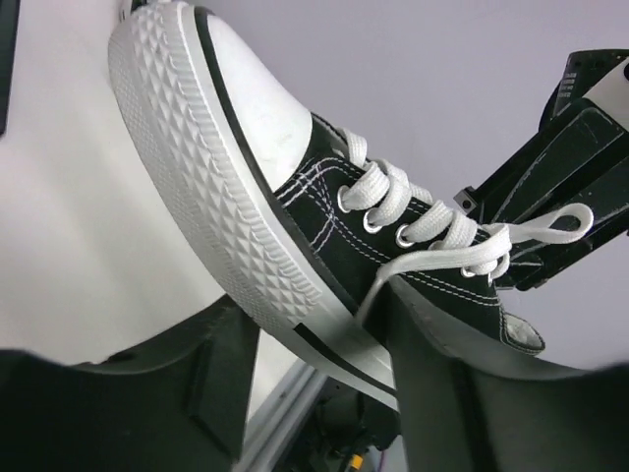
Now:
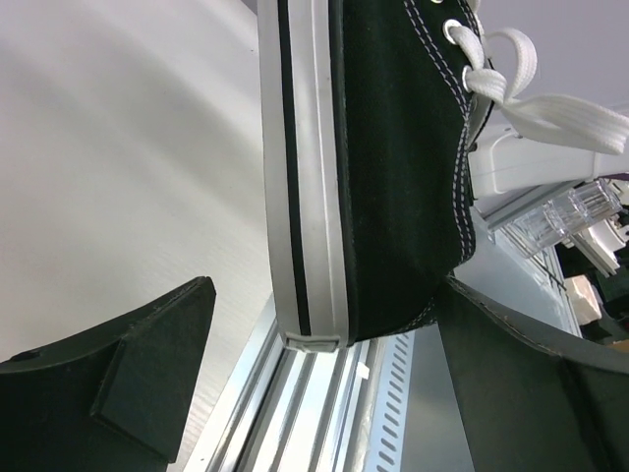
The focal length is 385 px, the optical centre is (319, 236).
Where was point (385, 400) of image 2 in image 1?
out of view
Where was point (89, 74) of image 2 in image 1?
[114, 221]
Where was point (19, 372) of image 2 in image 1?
on the gripper
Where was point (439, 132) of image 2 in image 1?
moved
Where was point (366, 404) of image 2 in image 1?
out of view
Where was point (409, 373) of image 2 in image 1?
out of view
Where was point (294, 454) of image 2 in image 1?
out of view
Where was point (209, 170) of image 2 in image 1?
hidden
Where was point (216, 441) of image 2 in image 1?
out of view
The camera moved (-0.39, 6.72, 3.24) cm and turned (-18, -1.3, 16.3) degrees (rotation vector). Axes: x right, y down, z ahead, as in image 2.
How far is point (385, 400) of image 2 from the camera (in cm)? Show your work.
Same point in image 1: out of view, so can't triangulate
Depth ~ 35.0 cm
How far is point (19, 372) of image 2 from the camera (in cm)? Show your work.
Same point in image 1: it moves with the camera, so can't triangulate
Depth ~ 5.7 cm
